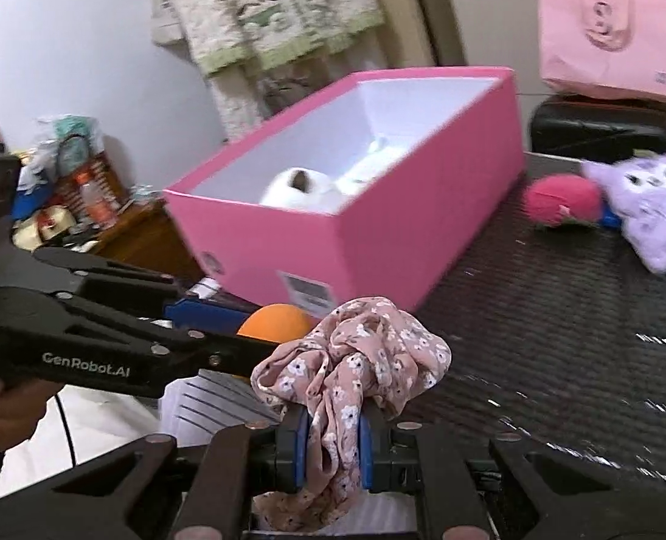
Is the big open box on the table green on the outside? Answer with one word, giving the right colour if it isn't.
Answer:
Pink
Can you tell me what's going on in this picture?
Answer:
A gripper holds a bunched floral cloth scrunchie in front of a large open pink box on a dark table, while another gripper arm reaches in from the left with an orange ball and a purple plush toy sits on the right.
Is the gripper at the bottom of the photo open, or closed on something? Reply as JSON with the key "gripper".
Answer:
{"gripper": "closed"}
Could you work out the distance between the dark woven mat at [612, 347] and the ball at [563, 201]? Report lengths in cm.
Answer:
approx. 13.3 centimeters
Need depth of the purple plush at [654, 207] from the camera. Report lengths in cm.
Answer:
approx. 26.1 centimeters
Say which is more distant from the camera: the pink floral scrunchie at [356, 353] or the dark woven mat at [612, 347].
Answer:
the dark woven mat
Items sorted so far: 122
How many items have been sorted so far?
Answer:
122 items
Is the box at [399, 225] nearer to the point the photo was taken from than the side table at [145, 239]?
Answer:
yes
